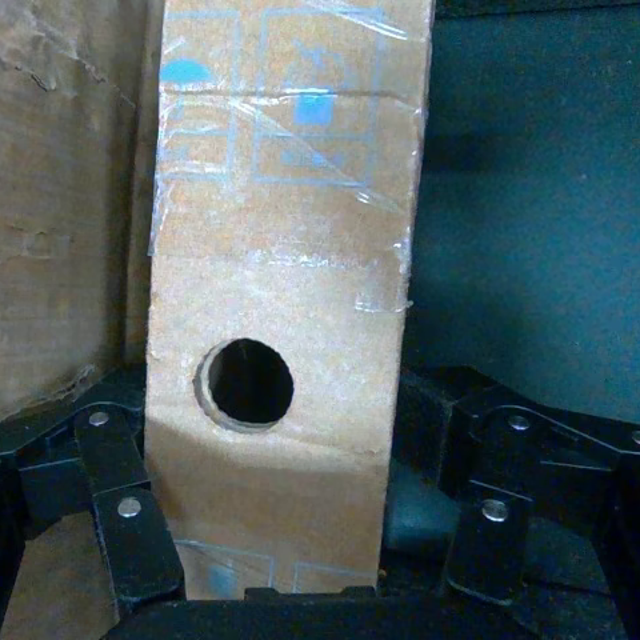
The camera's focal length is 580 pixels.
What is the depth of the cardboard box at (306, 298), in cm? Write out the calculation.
True size: about 5.3 cm
Edges: (149, 290), (409, 304)
Apparent size = sqrt((409 - 149)^2 + (304 - 290)^2) = 260 px
Distance = focal length * true size / apparent size = 580 * 5.3 / 260 = 11.8 cm
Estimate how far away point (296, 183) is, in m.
0.114
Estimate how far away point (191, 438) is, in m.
0.123
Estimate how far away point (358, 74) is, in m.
0.110
